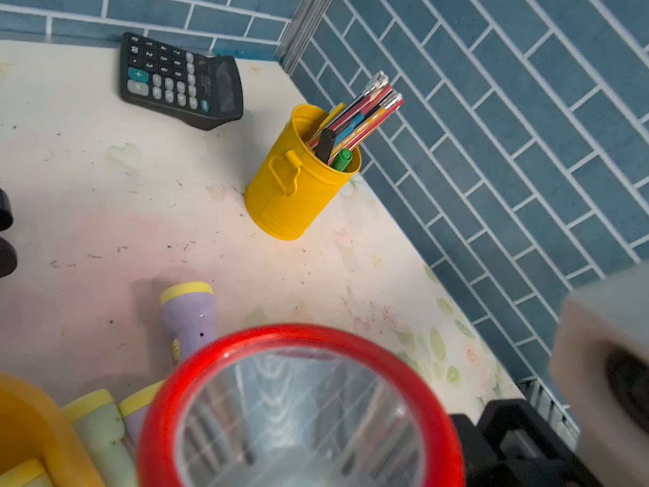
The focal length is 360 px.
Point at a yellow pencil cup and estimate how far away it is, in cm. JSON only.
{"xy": [293, 188], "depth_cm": 38.2}
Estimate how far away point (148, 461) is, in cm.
7.1
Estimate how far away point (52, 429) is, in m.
0.184
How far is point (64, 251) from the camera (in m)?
0.301
